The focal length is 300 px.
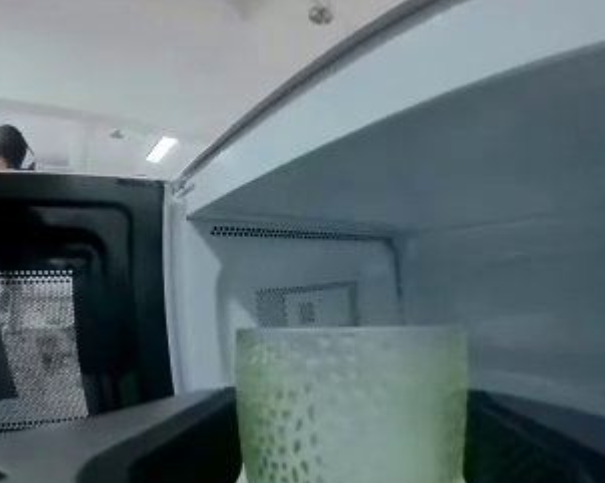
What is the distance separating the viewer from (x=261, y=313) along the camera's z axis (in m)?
0.25

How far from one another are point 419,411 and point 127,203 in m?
0.21

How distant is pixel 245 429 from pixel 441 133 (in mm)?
106

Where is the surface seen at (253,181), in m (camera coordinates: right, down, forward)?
(-0.023, -0.028, 0.142)

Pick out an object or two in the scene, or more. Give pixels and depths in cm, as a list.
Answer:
- cup [349, 445]: 5.8 cm

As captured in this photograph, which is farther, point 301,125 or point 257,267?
point 257,267

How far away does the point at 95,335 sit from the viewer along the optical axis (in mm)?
183

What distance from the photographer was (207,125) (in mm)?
2895

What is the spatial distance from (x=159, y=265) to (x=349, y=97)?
173 mm

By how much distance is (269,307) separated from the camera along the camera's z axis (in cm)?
25.4

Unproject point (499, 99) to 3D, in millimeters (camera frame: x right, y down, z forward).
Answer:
(50, -38, 64)

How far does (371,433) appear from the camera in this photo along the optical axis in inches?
2.28

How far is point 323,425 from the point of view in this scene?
60mm

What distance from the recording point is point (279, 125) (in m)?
0.12

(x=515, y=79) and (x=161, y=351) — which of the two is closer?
(x=515, y=79)

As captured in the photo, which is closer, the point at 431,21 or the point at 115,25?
the point at 431,21

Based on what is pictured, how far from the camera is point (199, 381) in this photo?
7.92 inches

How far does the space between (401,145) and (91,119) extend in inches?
122.05
